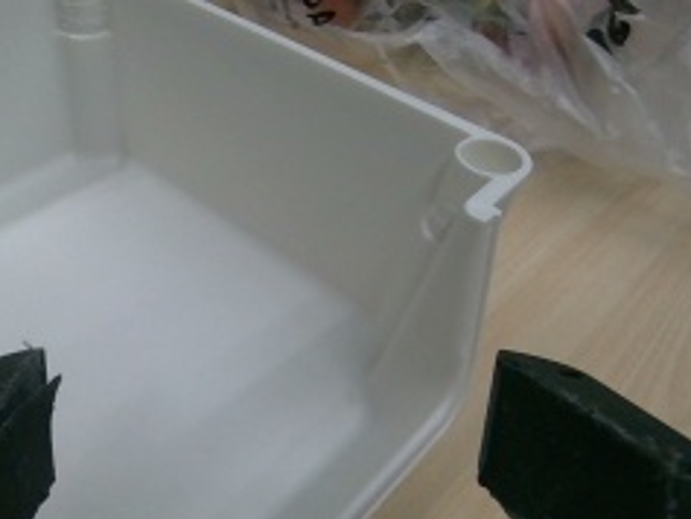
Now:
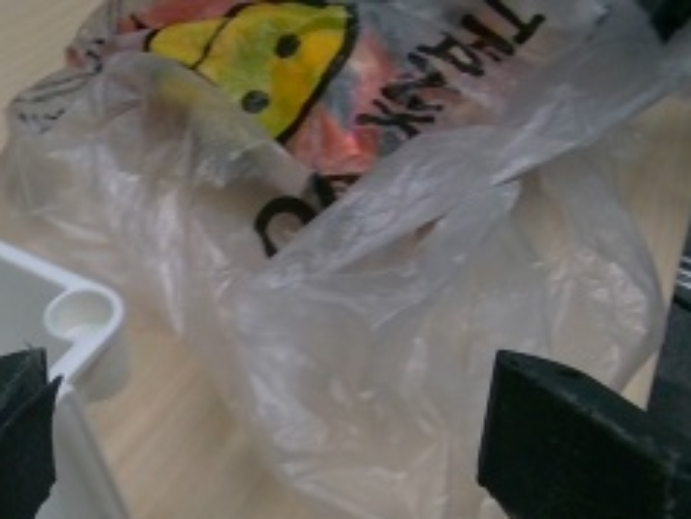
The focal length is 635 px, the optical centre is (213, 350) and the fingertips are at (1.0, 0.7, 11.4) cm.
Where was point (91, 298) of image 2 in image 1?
[498, 148]
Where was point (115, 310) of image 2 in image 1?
[524, 160]
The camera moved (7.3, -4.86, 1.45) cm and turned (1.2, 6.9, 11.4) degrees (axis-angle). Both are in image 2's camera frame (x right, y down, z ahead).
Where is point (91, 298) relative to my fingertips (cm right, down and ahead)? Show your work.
Match in image 1: (498, 148)
Lens distortion: small
Without the rotation = (498, 148) rotated by (-1.2, -6.9, -11.4) degrees = (368, 128)
Disparity in x = 368 - 91 = 277 px
Pixels from centre = 368 - 213 = 155 px
Depth = (focal length * move right - pixels from centre * move ahead) / disparity = (635 * 7.3 - 155 * 1.45) / 277 = (4635.5 - 224.75) / 277 = 4410.75 / 277 = 15.9 cm
Right of the camera = (x - centre x) * depth / focal length = (91 - 213) * 15.9 / 635 = -3.1 cm
Down from the camera = (y - centre y) * depth / focal length = (298 - 350) * 15.9 / 635 = -1.3 cm
From the fingertips = (right, down, depth) - fingertips = (-3.1, -1.3, 15.9) - (1.0, 0.7, 11.4) = (-4.1, -2.0, 4.5) cm
Between the fingers? no
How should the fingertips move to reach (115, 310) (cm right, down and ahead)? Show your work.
Match in image 1: (524, 160)
Lens distortion: small
Without the rotation = (524, 160) rotated by (-1.2, -6.9, -11.4) degrees = (394, 135)
Disparity in x = 394 - 115 = 279 px
Pixels from centre = 394 - 213 = 181 px
Depth = (focal length * move right - pixels from centre * move ahead) / disparity = (635 * 7.3 - 181 * 1.45) / 279 = (4635.5 - 262.45) / 279 = 4373.05 / 279 = 15.7 cm
Right of the camera = (x - centre x) * depth / focal length = (115 - 213) * 15.7 / 635 = -2.4 cm
Down from the camera = (y - centre y) * depth / focal length = (310 - 350) * 15.7 / 635 = -1.0 cm
From the fingertips = (right, down, depth) - fingertips = (-2.4, -1.0, 15.7) - (1.0, 0.7, 11.4) = (-3.4, -1.7, 4.3) cm
Between the fingers? no
